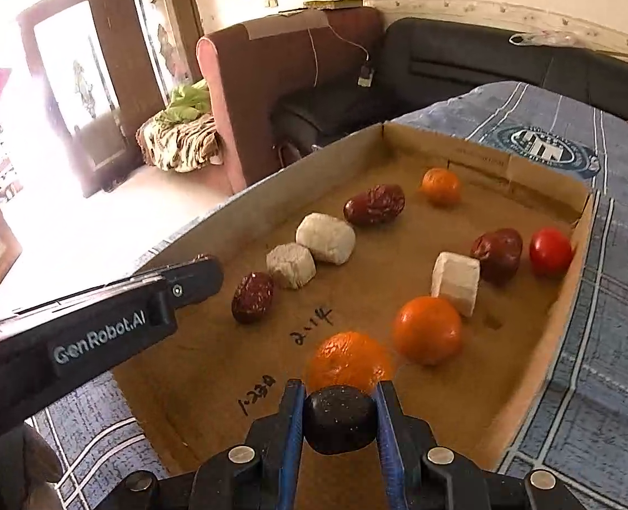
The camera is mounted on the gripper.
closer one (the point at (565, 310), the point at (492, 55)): the point at (565, 310)
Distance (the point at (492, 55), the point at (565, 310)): 141.8 cm
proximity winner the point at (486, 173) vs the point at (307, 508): the point at (307, 508)
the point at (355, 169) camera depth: 30.6 cm
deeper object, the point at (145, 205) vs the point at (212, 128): the point at (145, 205)
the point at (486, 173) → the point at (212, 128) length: 167.5 cm
